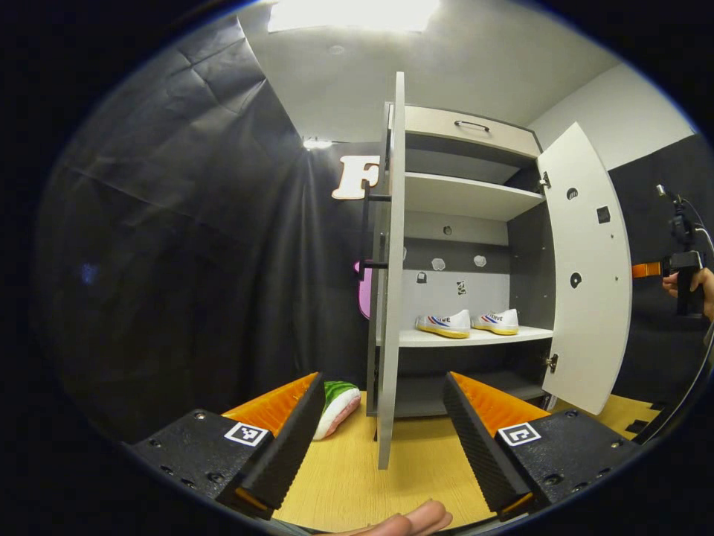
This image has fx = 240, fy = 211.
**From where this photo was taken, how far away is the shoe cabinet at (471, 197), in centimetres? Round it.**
Roughly 62 cm.

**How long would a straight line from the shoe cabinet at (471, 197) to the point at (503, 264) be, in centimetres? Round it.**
Roughly 32 cm.

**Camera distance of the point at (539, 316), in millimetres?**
Roughly 520 mm.

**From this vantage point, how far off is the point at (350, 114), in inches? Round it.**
Roughly 49 in.

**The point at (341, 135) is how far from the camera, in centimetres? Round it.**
Roughly 126 cm.

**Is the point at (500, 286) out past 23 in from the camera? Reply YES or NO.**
YES.

